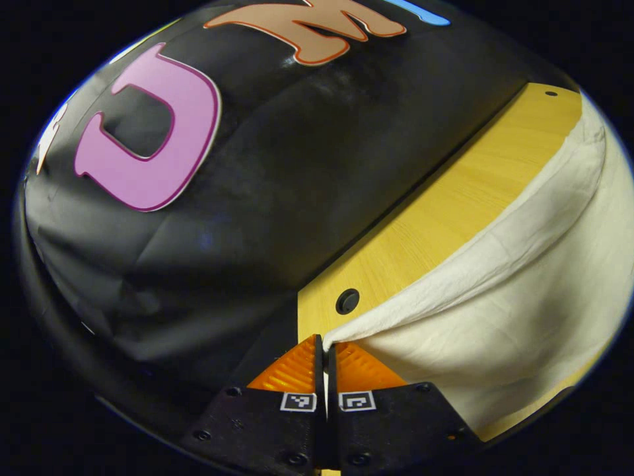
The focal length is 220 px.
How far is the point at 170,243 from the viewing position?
0.330 meters

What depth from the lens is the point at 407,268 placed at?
0.285 m

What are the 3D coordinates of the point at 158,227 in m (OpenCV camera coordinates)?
(-0.293, -0.025, 0.311)

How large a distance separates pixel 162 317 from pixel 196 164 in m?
0.409

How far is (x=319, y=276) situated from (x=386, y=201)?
23.3cm

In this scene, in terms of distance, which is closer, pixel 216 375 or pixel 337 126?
pixel 337 126

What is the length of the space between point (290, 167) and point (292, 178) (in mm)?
21

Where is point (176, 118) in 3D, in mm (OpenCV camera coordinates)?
(-230, -219, 230)

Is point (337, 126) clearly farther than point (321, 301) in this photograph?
No

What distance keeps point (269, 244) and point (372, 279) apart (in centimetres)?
20.3

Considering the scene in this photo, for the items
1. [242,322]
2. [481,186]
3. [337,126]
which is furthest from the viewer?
[242,322]

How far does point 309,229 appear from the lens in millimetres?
403

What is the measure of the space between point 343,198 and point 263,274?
0.238 m

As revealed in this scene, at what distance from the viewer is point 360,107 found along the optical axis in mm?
293

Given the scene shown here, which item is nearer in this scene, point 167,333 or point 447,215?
point 447,215

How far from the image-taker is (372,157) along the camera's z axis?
34.9 cm

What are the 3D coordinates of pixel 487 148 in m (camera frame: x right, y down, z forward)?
(0.322, -0.199, 0.268)

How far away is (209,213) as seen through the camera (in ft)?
1.091

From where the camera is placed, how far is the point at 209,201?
32.4 centimetres

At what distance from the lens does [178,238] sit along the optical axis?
0.333m

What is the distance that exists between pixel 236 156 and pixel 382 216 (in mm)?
307

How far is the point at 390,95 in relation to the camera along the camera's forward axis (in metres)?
0.283

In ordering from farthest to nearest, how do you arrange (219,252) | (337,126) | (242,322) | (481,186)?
(242,322) > (219,252) > (337,126) > (481,186)
